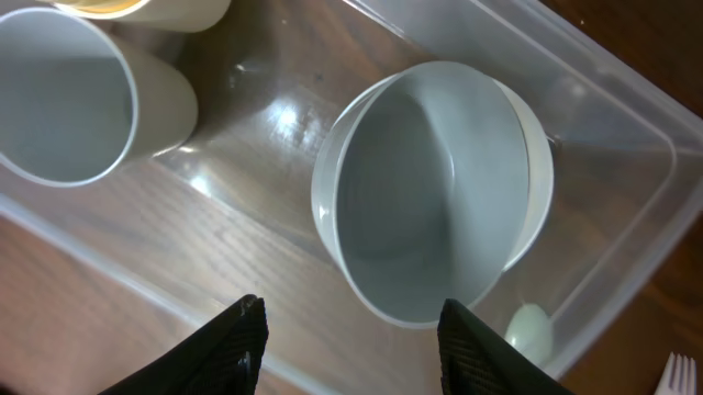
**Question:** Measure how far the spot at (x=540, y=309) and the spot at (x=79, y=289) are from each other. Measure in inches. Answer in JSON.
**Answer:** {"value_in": 13.7}

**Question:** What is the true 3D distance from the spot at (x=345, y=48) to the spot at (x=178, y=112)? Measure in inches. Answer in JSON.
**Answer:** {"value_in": 4.3}

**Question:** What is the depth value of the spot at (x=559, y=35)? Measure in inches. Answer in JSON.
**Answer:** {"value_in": 8.6}

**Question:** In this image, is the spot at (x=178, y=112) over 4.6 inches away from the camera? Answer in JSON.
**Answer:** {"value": true}

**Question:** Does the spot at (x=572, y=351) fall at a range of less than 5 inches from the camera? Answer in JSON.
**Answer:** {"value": false}

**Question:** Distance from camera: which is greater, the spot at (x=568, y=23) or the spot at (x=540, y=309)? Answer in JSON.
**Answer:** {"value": "spot at (x=540, y=309)"}

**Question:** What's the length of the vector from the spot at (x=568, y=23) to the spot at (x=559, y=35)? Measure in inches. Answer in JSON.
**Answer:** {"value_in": 0.3}

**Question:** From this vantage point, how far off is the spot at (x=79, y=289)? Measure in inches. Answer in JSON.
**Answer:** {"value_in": 10.8}

